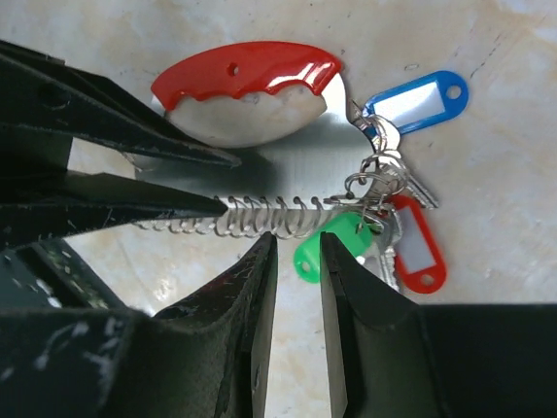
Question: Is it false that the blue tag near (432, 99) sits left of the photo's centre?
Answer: yes

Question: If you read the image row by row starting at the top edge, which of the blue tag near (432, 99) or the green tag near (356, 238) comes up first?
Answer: the blue tag

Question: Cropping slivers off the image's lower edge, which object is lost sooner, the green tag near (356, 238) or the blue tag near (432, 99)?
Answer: the green tag

